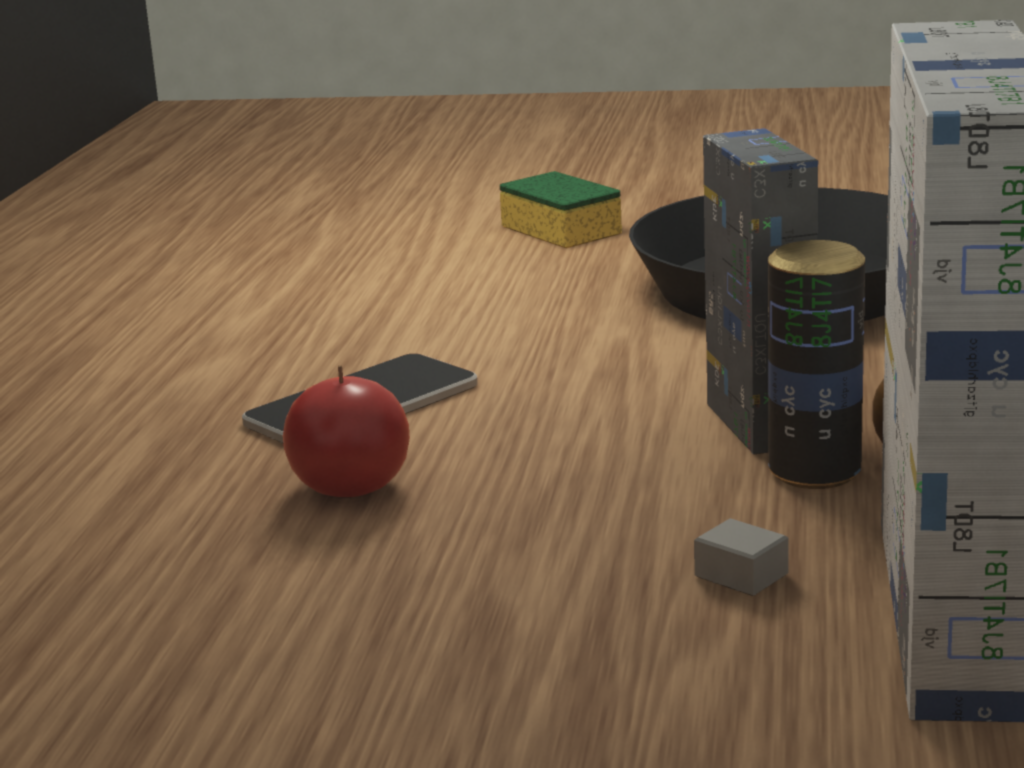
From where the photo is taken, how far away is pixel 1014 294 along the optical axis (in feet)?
2.37

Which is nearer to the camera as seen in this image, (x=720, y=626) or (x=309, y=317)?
(x=720, y=626)

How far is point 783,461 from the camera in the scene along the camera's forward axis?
1030 millimetres

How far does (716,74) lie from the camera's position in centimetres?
357.9

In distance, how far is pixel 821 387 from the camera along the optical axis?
100.3cm

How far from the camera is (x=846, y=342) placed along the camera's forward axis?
998 mm

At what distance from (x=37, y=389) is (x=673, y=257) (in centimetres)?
49.4

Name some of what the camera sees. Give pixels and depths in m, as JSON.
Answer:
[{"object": "sponge", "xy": [561, 209], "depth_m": 1.482}, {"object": "can", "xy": [815, 362], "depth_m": 0.998}]

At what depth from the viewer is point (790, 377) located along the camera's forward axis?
1.01 m

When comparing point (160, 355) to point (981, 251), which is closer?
point (981, 251)

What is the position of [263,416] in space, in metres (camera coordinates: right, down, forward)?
(-0.159, 0.021, 1.158)

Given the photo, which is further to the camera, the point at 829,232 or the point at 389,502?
the point at 829,232

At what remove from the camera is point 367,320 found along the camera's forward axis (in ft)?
4.43

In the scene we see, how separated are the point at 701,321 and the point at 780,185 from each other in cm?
29.2

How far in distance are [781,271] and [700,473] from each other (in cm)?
13.8

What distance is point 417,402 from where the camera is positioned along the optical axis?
117.4 cm

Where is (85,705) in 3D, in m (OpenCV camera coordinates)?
(-0.200, 0.151, 0.850)

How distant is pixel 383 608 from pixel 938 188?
1.211 ft
